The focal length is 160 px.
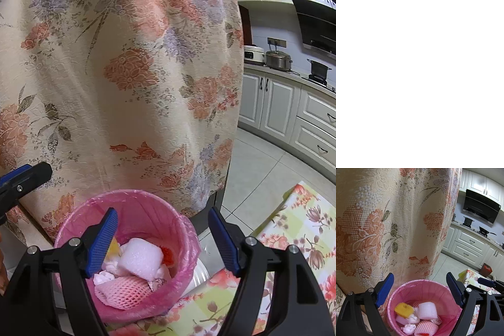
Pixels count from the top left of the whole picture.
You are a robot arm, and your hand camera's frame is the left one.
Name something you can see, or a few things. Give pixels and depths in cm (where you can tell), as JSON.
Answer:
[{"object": "flowered cloth", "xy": [305, 245]}, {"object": "pink-lined bin", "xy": [135, 200], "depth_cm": 29.7}, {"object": "white foam block", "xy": [142, 259], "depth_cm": 25.1}]

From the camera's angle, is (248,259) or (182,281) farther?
(182,281)

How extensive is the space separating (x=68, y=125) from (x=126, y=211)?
0.678 ft

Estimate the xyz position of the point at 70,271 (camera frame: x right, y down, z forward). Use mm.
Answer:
(-42, 45, 49)

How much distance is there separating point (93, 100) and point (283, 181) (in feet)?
4.581

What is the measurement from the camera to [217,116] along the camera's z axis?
0.401 metres

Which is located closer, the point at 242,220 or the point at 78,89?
the point at 78,89

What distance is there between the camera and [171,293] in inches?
5.67

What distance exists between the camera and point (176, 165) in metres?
0.340

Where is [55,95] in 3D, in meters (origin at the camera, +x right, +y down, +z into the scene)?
(-0.170, -0.112, 0.181)

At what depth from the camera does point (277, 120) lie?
1261 millimetres

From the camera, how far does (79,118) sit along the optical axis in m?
0.224

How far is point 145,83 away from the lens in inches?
8.56

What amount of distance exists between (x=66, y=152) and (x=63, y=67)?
5.70 inches

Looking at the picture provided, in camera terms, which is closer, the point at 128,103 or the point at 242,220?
the point at 128,103

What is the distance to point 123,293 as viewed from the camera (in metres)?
0.208

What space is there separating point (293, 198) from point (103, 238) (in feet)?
1.356

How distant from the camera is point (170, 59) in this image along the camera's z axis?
0.232 metres
